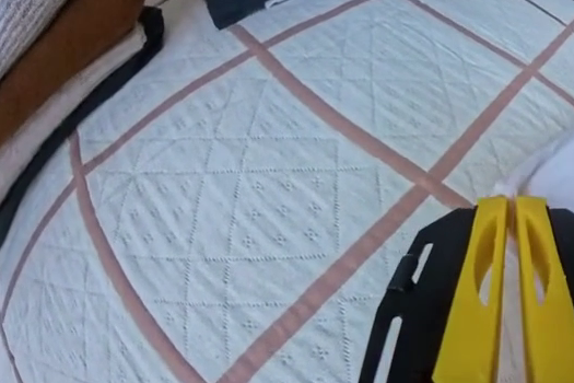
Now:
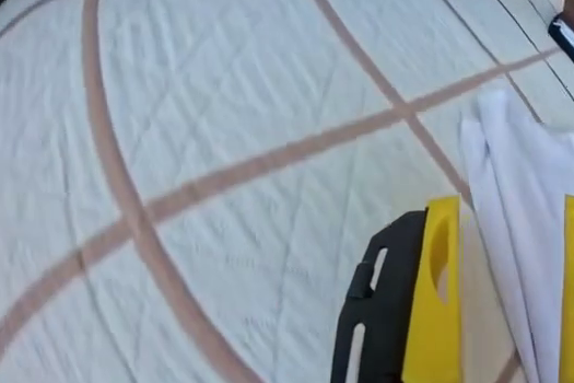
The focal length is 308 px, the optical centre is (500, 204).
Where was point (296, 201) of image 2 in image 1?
[344, 339]
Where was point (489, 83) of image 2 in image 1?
[518, 96]
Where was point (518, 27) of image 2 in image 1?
[534, 7]
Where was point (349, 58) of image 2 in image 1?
[349, 147]
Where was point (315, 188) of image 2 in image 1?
[356, 318]
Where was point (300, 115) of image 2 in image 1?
[317, 242]
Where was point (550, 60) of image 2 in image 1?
out of view
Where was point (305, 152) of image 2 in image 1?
[336, 283]
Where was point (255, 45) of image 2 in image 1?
[248, 182]
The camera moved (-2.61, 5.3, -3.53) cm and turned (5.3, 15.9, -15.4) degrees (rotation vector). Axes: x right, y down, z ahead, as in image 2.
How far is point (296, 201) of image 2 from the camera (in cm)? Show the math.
Same point in image 1: (344, 339)
Lens distortion: too large to triangulate
Depth by eye ~ 13.7 cm
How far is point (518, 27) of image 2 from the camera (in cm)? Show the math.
Same point in image 1: (534, 7)
Lens distortion: too large to triangulate
Depth by eye ~ 46.8 cm
